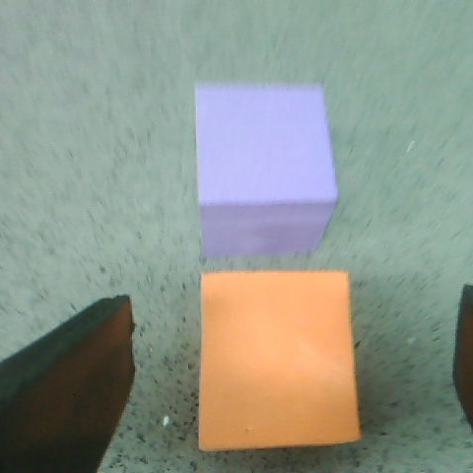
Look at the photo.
If the photo were flipped upside down, which of the rough orange block located at column 278, row 381 or the purple cube located at column 267, row 181 would end up nearer the top edge?
A) the purple cube
B) the rough orange block
B
Would a line sliding down from the top of the photo reach the rough orange block located at column 278, row 381 before the purple cube located at column 267, row 181?
A) no
B) yes
A
